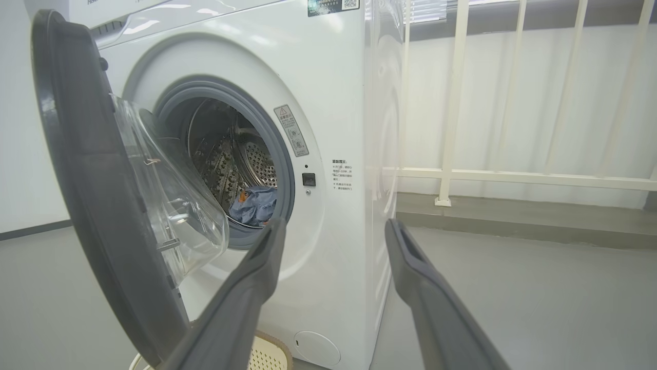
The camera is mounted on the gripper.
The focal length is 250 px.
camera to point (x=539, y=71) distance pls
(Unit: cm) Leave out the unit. 102.0
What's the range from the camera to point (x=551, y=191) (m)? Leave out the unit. 1.178
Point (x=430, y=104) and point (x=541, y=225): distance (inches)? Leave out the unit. 29.5
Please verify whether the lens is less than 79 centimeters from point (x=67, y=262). no
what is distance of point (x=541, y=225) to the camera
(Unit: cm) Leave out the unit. 107.0
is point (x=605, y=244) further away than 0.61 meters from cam yes
